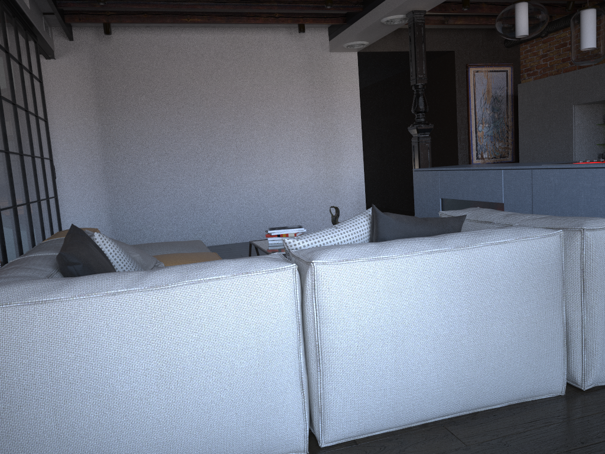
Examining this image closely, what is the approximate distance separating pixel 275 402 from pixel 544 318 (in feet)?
3.46

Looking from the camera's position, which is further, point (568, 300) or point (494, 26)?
point (494, 26)

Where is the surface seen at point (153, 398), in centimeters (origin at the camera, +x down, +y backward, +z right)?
(50, -155, -44)

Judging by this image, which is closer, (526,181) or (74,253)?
(74,253)

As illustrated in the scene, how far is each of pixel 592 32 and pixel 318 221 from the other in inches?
174

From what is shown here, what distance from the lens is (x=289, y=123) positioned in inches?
273

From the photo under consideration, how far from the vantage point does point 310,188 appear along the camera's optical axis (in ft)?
23.3

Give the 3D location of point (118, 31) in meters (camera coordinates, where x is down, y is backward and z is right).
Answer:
(-2.37, -6.23, -2.19)

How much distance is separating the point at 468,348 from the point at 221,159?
5.31 metres

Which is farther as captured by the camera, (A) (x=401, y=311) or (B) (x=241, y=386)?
(A) (x=401, y=311)

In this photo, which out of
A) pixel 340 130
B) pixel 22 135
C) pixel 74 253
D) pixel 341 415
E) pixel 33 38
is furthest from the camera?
pixel 340 130

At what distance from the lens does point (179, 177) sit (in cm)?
660

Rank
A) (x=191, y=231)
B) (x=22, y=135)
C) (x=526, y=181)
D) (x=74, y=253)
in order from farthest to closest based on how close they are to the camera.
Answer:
(x=191, y=231), (x=22, y=135), (x=526, y=181), (x=74, y=253)

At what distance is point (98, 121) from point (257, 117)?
194 centimetres

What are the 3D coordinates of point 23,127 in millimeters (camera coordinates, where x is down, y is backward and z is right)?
(-818, -4184, -2225)

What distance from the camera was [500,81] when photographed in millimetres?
7711

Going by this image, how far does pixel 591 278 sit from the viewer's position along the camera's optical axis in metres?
2.01

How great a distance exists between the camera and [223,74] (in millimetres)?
6627

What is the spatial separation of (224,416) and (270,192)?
214 inches

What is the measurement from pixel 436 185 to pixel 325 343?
3335mm

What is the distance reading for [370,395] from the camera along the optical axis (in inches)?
69.8

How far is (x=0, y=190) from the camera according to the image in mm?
3324

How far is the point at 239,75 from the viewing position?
6.68 meters
